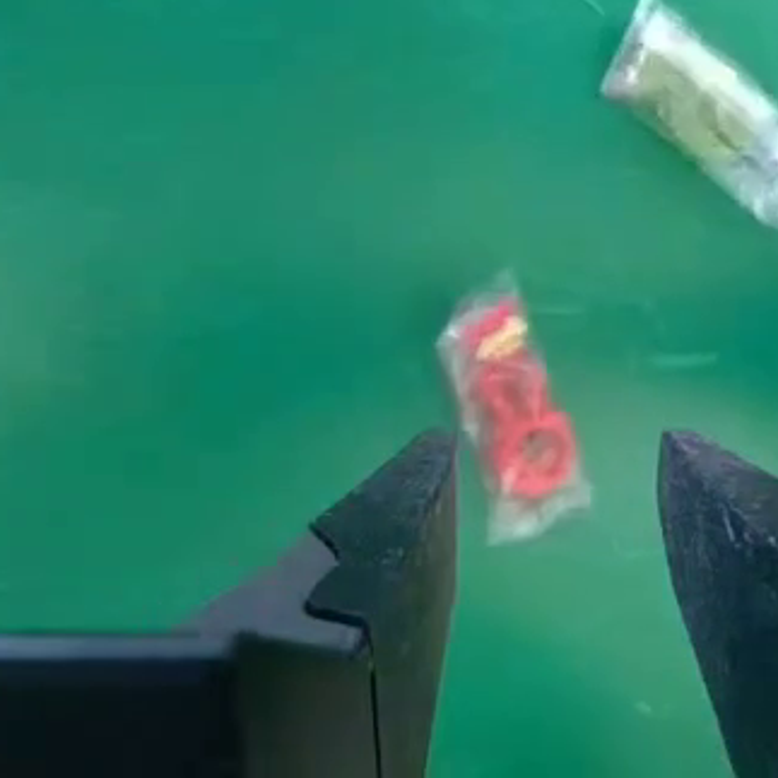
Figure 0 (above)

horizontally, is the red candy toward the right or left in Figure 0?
Right
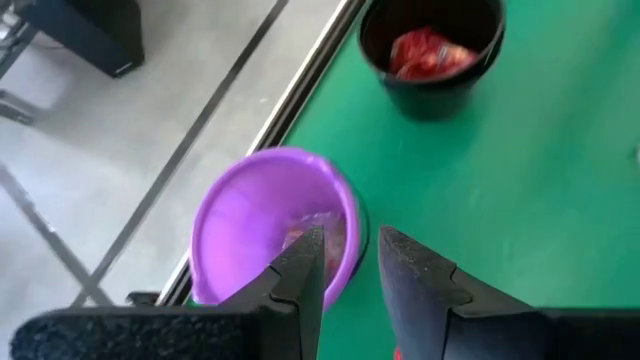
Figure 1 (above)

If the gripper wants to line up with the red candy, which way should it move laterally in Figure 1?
Right
